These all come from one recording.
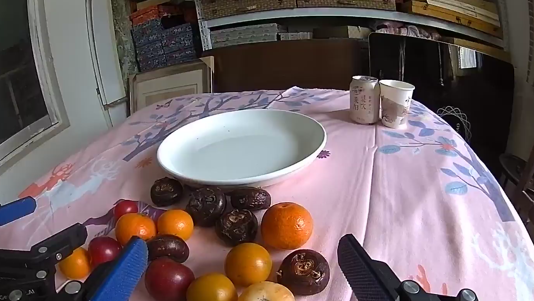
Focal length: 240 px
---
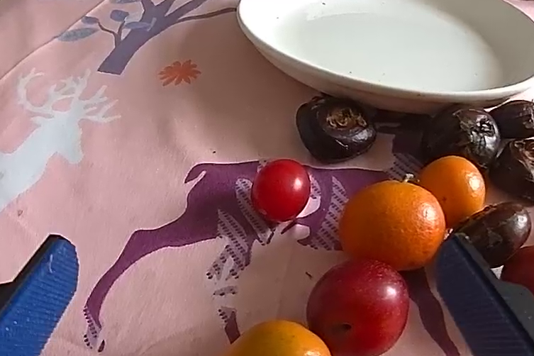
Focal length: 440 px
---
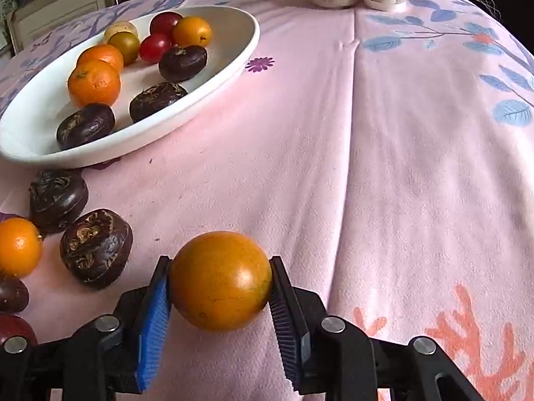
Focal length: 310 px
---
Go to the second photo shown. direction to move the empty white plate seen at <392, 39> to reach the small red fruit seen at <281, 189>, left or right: left
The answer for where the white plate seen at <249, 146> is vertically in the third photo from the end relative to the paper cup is down.
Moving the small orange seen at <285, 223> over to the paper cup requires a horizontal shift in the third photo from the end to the right.
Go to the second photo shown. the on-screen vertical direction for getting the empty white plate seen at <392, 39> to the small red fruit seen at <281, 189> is down
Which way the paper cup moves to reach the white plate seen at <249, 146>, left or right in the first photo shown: left.
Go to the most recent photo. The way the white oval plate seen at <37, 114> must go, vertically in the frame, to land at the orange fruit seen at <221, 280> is down.
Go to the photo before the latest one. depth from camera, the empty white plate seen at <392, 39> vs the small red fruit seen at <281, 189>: farther
